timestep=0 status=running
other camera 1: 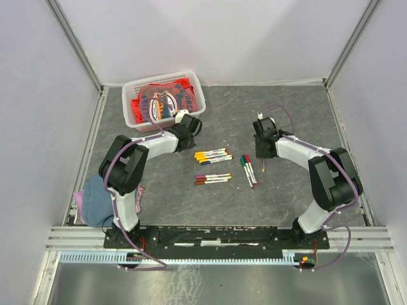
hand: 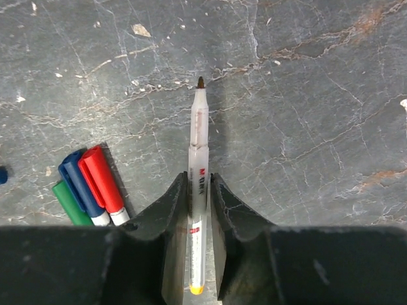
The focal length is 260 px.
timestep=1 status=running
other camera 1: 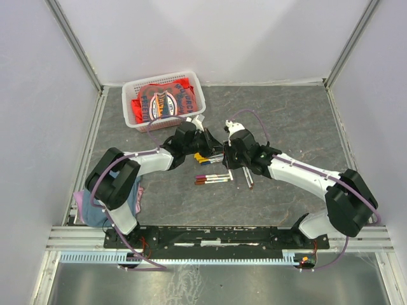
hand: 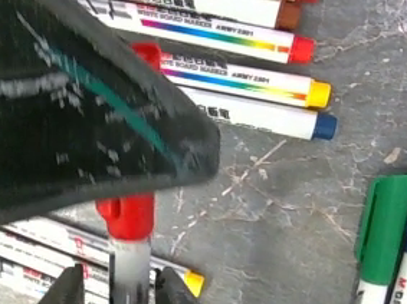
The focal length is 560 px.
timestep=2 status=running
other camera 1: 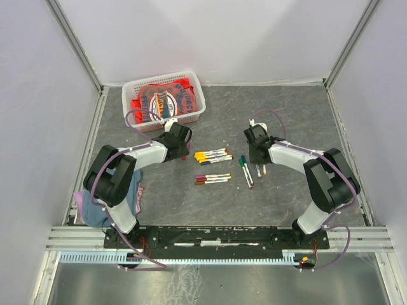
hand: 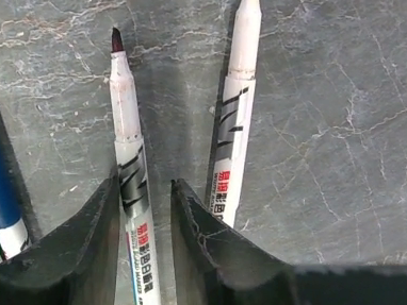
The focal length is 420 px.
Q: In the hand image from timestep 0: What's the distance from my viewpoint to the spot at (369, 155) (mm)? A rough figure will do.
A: 167 millimetres
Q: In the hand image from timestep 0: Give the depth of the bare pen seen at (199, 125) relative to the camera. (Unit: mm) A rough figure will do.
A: 125 millimetres
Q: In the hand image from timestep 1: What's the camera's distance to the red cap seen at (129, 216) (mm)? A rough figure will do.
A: 123 millimetres
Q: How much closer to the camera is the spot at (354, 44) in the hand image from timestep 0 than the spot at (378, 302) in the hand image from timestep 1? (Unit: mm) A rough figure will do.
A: 72 millimetres
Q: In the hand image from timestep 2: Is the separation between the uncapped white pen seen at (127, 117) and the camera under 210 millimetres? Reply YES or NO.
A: YES
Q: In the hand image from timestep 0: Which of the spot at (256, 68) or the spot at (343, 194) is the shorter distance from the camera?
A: the spot at (256, 68)
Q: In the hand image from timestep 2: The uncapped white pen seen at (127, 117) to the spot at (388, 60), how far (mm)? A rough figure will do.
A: 94 millimetres
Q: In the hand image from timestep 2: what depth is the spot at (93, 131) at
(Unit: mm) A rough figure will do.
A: 140 millimetres
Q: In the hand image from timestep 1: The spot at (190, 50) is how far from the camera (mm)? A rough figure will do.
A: 227 millimetres
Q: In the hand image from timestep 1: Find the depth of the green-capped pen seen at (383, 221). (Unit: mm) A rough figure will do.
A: 212 millimetres
